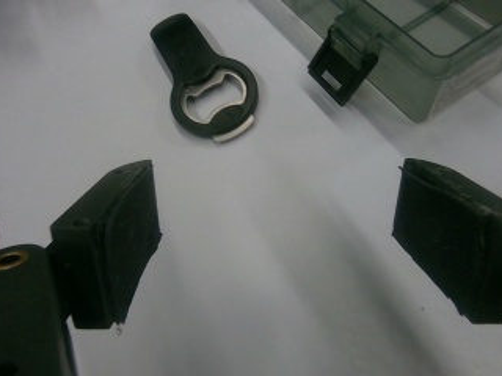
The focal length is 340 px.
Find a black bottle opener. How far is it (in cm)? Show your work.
Pixel: (200, 68)
Opposite edges: (173, 110), (220, 55)
Span in pixels = sqrt((220 - 173)^2 + (110 - 55)^2) = 72 px
True span ≈ 3.9 cm
Depth = focal length * true span / span in pixels = 340 * 3.9 / 72 = 18.4 cm
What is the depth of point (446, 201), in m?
0.079
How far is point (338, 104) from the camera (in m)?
0.154
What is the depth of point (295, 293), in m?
0.131
